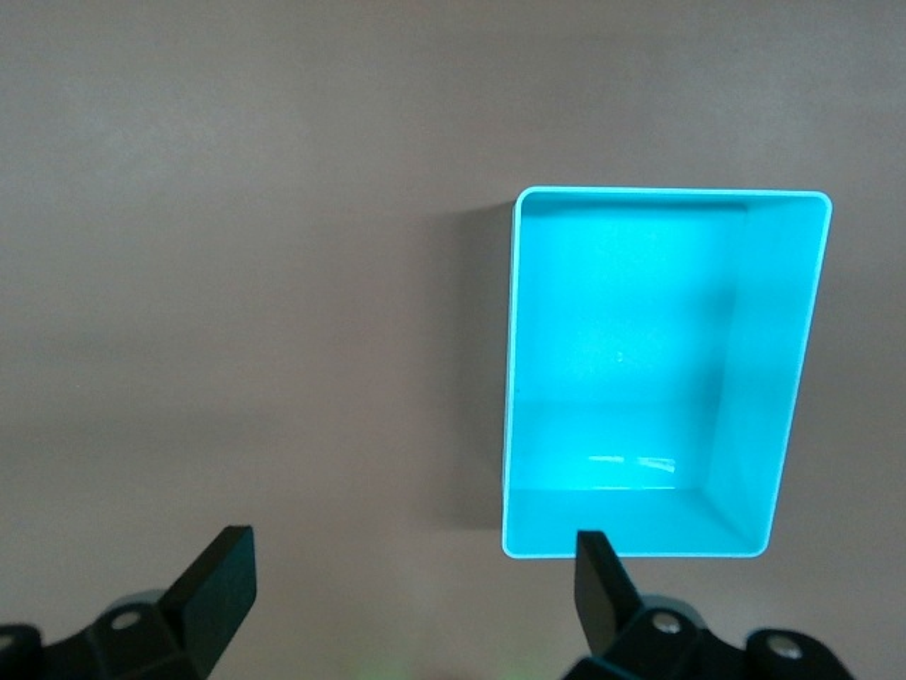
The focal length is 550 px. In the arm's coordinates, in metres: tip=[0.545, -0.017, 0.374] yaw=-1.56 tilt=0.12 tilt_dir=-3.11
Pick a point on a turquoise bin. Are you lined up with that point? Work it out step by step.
Turquoise bin: at (661, 303)
Where the gripper would land: (439, 311)
Error right in the image ≈ 0.214 m
Error up in the image ≈ 0.005 m
Image right, in the arm's axes = (cos(yaw), sin(yaw)) = (cos(-1.56), sin(-1.56)) = (0.011, -1.000)
Image up, in the arm's axes = (-sin(yaw), cos(yaw)) = (1.000, 0.011)
Move = error right × image right + error up × image up = 0.214 × (0.011, -1.000) + 0.005 × (1.000, 0.011) = (0.007, -0.214) m
Goal = tip + move = (0.545, -0.017) + (0.007, -0.214) = (0.552, -0.231) m
Length of the move = √(0.007² + (-0.214)²) = 0.214 m
Lined up (within 0.02 m)? 0.214 ≥ 0.02, so no
